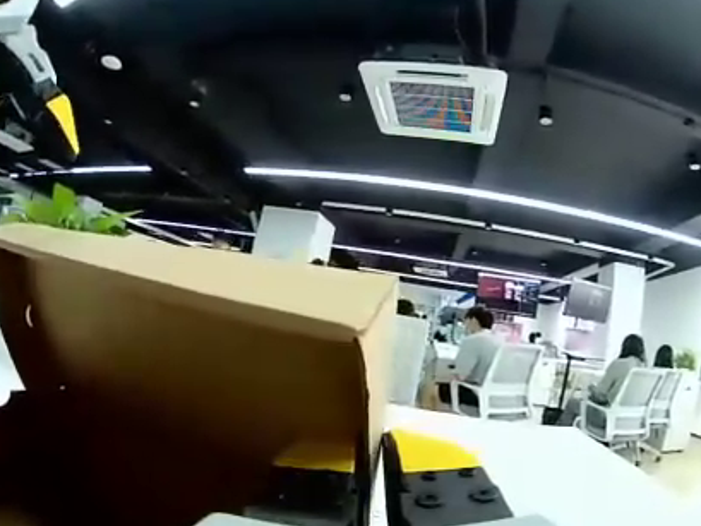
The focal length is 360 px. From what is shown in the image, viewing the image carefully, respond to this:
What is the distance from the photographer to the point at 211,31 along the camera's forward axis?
2103 mm

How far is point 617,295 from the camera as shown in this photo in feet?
14.960

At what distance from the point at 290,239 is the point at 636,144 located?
15.254ft

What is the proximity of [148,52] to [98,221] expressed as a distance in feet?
8.716

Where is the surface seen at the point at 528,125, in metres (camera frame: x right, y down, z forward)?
(1.499, -1.171, 2.636)

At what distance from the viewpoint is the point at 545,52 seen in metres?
1.833

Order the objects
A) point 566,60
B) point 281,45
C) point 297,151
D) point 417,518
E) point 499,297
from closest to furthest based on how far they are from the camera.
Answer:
point 417,518 < point 566,60 < point 281,45 < point 499,297 < point 297,151

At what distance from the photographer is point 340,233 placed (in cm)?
562.8

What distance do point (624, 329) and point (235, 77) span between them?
20.131ft

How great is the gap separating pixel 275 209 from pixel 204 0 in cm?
380.8

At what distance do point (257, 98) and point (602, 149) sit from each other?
10.416 ft

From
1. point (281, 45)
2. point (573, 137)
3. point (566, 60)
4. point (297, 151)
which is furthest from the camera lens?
point (297, 151)

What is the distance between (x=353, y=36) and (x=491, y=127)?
1189mm

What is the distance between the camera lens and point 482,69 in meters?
1.851

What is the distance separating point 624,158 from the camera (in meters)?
2.588

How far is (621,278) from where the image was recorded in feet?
15.113

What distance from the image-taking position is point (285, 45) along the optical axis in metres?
2.242

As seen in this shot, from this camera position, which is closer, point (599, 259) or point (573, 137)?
point (573, 137)

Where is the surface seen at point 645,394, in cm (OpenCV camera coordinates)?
(221.4, 98.9, 190.4)

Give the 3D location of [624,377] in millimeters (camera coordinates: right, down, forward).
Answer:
(1940, 810, 1920)

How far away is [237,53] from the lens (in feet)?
7.717

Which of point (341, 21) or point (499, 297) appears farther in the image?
point (499, 297)

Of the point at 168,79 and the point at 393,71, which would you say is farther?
the point at 168,79
